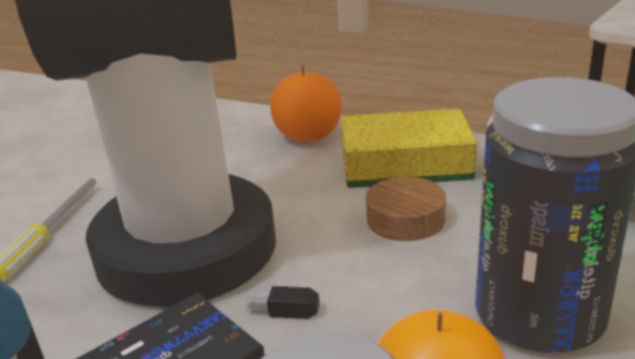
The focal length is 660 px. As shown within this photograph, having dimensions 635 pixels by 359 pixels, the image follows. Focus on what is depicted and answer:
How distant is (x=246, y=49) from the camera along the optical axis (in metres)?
2.921

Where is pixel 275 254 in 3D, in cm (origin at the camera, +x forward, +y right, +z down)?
(48.2, -3.1, 5.5)

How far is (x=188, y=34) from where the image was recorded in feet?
1.219

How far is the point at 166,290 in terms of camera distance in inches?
16.77

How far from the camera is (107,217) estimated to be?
47.7 centimetres

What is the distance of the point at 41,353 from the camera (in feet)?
1.020

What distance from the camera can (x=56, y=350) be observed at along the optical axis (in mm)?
409

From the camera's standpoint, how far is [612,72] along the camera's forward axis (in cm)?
239.2

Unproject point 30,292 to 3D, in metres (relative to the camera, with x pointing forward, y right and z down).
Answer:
(0.464, -0.199, 0.079)

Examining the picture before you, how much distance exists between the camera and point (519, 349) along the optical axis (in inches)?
14.93

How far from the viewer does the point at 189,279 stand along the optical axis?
1.392 ft

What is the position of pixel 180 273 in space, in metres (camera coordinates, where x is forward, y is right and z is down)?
(0.421, -0.087, 0.060)
